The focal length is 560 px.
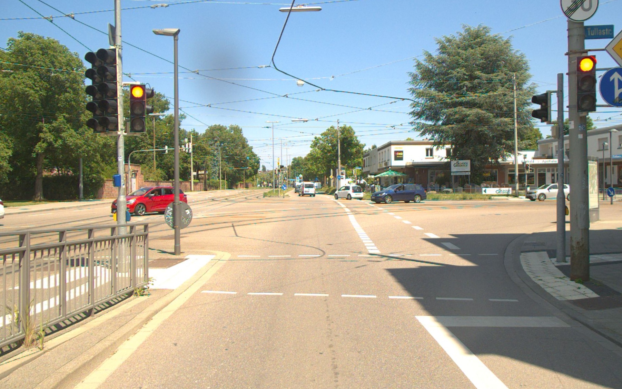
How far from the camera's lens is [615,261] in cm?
1013

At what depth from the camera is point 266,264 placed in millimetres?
11059

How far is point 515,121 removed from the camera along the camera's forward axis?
5501 cm

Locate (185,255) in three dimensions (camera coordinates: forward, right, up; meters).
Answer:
(12.01, -2.70, -1.25)

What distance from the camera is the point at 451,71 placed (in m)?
60.1

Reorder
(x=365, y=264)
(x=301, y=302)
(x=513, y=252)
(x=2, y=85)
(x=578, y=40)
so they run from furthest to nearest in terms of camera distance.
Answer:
(x=2, y=85), (x=513, y=252), (x=365, y=264), (x=578, y=40), (x=301, y=302)

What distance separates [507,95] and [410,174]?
793 inches

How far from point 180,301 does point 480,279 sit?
4836mm

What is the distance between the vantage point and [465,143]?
6581 cm

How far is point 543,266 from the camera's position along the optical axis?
10163 mm

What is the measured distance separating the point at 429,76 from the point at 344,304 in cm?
6129

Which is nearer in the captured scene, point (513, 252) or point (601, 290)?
point (601, 290)

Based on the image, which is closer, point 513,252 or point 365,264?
point 365,264

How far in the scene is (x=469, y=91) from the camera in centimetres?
6146

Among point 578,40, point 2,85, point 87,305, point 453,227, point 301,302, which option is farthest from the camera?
point 2,85

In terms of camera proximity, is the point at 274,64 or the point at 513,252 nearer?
the point at 513,252

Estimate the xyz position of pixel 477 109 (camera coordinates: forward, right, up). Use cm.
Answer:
(5707, 1721, 835)

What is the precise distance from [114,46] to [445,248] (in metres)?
8.32

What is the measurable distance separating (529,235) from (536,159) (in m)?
58.6

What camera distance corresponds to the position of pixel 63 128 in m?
50.1

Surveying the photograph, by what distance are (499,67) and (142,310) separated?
61022 mm

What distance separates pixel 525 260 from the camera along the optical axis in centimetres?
1119

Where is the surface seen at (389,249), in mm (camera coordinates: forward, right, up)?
(13129, 1849, -1237)
